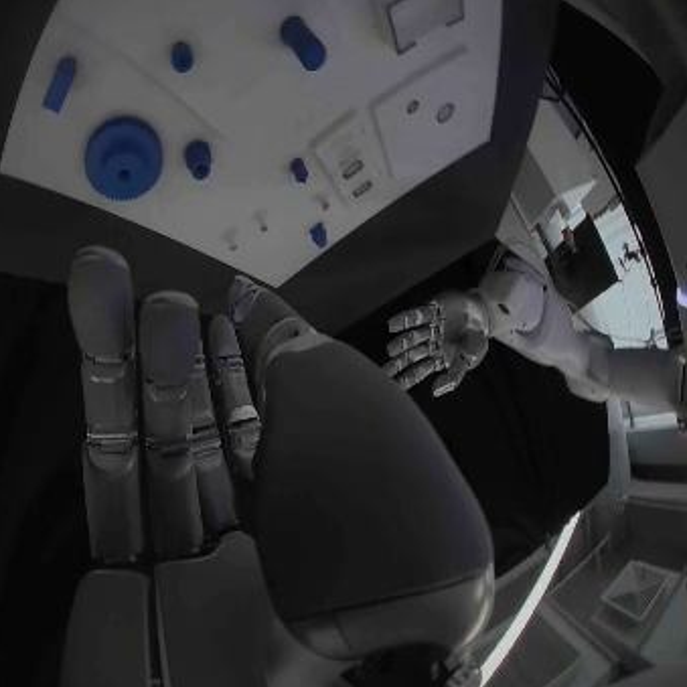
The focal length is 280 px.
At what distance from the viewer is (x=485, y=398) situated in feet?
3.650

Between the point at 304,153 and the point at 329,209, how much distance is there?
97 mm

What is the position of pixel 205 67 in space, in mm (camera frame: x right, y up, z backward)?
(-82, 150, -133)

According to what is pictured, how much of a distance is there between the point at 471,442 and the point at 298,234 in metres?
1.007

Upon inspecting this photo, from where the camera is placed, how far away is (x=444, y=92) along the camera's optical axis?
23.9cm

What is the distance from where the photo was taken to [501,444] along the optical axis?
1.100 metres

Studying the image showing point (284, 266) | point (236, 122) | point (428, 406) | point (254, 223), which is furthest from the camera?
point (428, 406)

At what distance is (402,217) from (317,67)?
32.6 cm

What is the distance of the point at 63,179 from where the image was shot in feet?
0.410

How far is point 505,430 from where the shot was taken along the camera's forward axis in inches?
44.13

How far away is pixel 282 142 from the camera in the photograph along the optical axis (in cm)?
22.8

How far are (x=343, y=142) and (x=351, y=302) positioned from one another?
1.402 ft

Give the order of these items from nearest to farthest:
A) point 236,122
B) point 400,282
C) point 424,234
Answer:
point 236,122 → point 424,234 → point 400,282

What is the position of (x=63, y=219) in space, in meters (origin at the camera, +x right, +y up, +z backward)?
(-0.240, 0.097, -0.150)

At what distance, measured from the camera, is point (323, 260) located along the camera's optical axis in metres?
0.448

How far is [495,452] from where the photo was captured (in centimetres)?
108.2

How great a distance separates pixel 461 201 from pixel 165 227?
0.476 m

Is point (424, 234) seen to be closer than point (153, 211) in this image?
No

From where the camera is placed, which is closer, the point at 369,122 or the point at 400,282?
the point at 369,122

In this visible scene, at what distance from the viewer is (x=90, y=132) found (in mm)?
117

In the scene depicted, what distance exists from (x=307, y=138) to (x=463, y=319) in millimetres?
403

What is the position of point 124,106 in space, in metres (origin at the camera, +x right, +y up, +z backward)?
(-0.141, 0.137, -0.122)

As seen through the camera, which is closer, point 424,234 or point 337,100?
point 337,100
